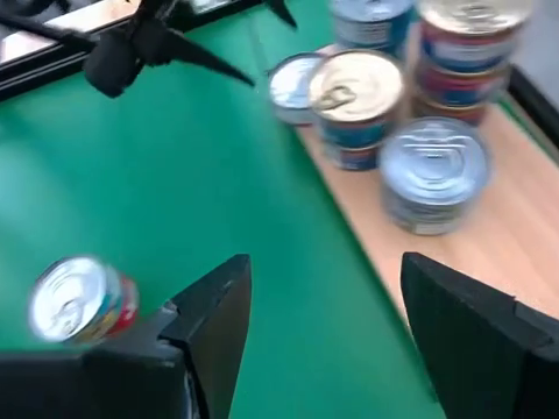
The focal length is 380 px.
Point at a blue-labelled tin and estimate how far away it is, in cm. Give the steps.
Pixel: (370, 21)
Endpoints: (334, 30), (408, 30)
Size in pixels = 408 - 334 = 74 px
Real size ≈ 7.2 cm
Depth = focal length * real size / size in pixels = 380 * 7.2 / 74 = 37.0 cm
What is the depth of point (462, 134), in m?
0.320
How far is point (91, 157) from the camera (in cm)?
54.7
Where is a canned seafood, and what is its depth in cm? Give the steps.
Pixel: (358, 86)
Endpoints: (356, 50), (356, 148)
Size in pixels = 148 - 50 = 98 px
Real size ≈ 9.3 cm
Depth = focal length * real size / size in pixels = 380 * 9.3 / 98 = 36.1 cm
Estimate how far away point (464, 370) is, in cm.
7.4
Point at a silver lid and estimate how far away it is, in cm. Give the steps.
Pixel: (432, 155)
Endpoints: (380, 161), (487, 161)
Size in pixels = 487 - 380 = 107 px
Real size ≈ 8.4 cm
Depth = focal length * real size / size in pixels = 380 * 8.4 / 107 = 29.8 cm
